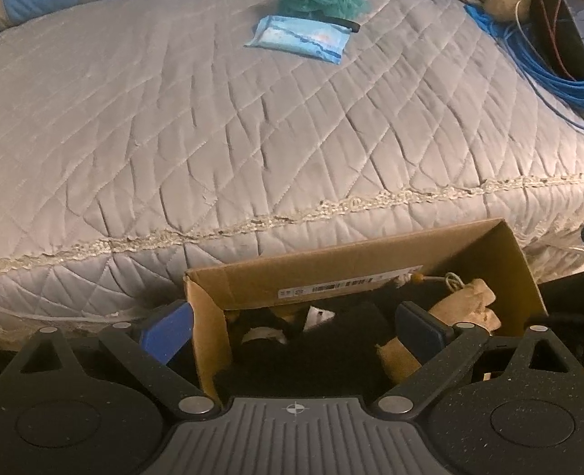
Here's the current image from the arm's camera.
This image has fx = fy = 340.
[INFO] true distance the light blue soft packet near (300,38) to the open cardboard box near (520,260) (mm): 341
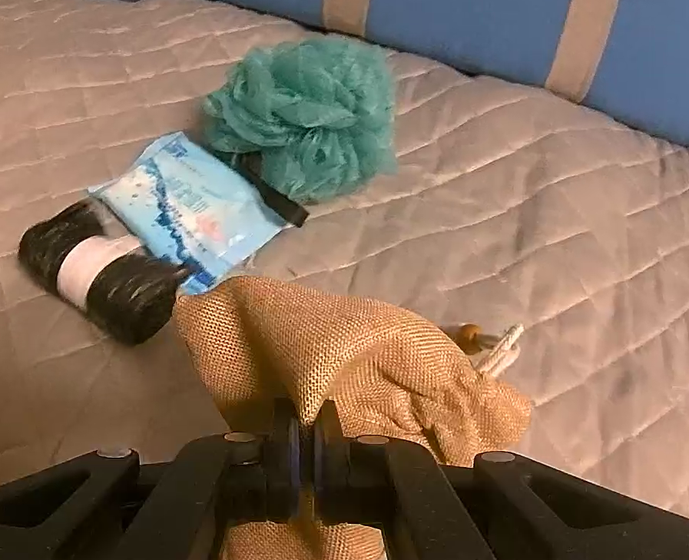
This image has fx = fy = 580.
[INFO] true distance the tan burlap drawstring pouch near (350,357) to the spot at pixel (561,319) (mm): 218
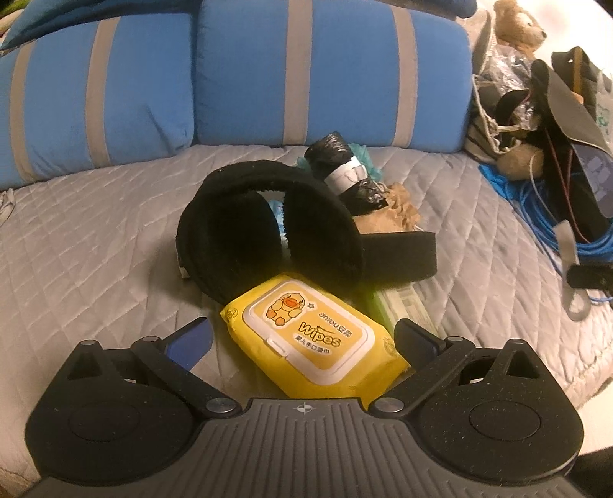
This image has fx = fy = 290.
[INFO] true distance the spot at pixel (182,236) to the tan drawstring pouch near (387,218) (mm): 209
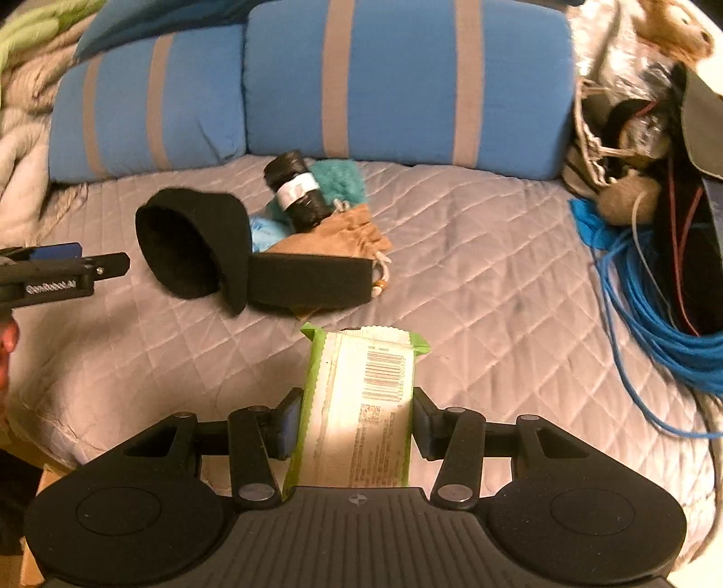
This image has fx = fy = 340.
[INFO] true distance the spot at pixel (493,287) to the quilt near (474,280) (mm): 21
